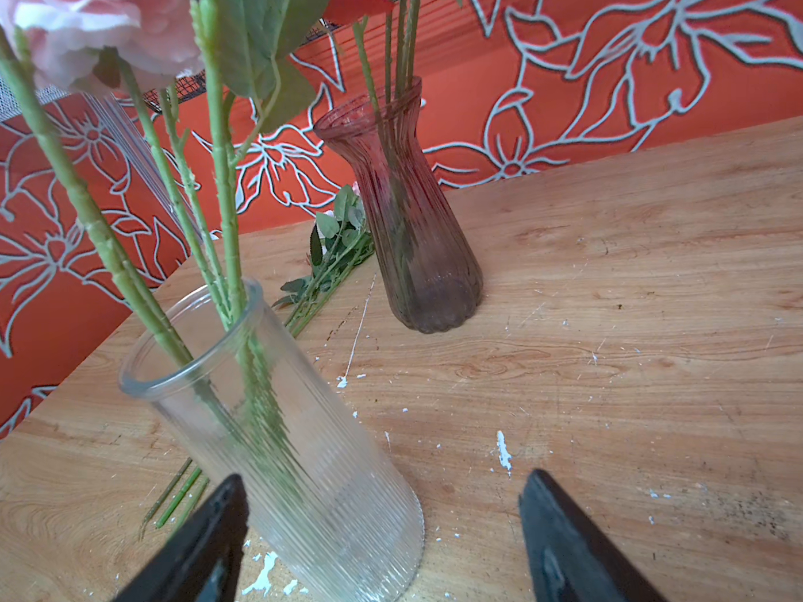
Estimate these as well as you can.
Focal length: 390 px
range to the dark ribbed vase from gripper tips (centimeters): 28
